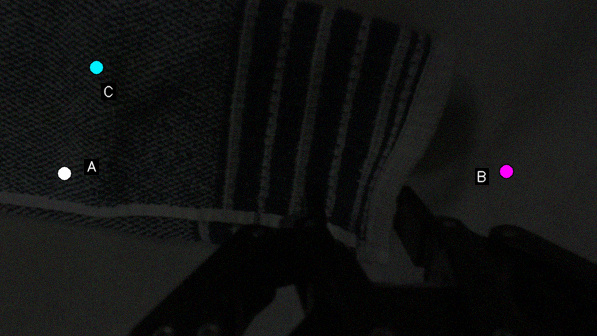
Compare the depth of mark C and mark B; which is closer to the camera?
mark C
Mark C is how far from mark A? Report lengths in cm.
6.7
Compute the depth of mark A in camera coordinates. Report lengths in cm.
20.4
